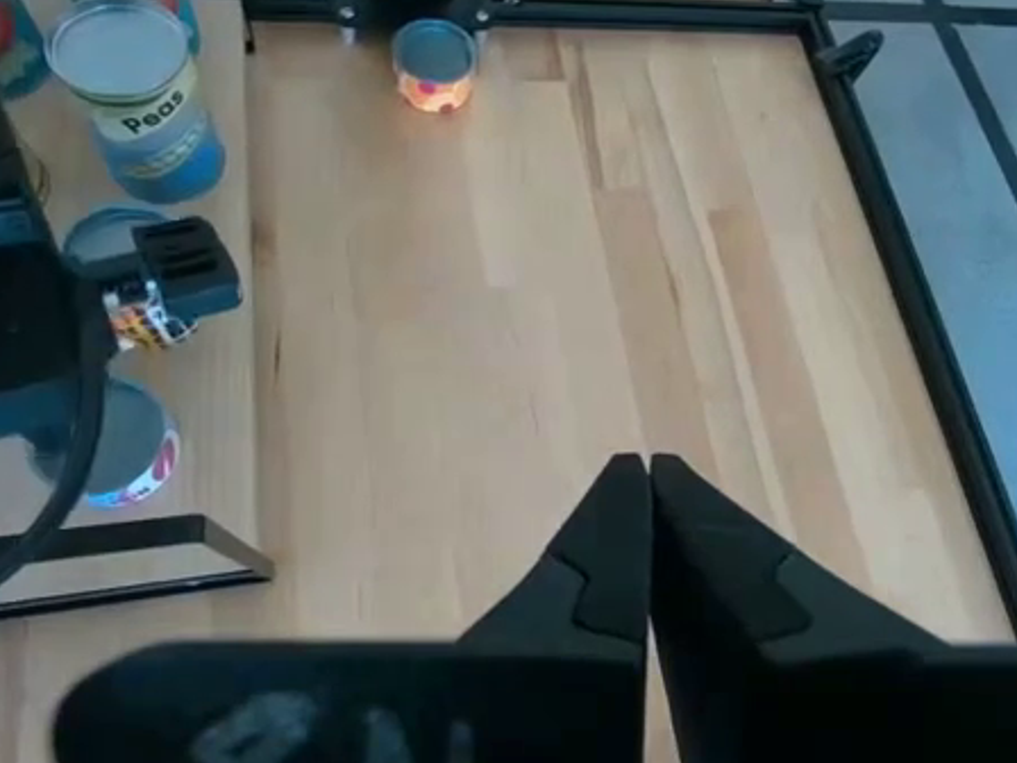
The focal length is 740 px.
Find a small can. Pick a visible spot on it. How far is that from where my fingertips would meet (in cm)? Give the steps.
Where the fingertips would meet: pixel (632, 495), depth ~ 10.9 cm
Small can: pixel (119, 57), depth ~ 37.9 cm
Ahead = object depth - fingertip depth = 37.9 - 10.9 = 27.0 cm
Right of the fingertips ~ -24.0 cm
Down from the fingertips ~ -18.1 cm
Straight-line distance = sqrt(ahead**2 + right**2 + down**2) = sqrt(27.0**2 + (-24.0)**2 + (-18.1)**2) = 40.4 cm
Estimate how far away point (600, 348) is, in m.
0.536
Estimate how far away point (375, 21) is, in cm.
58.4
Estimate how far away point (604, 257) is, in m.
0.565
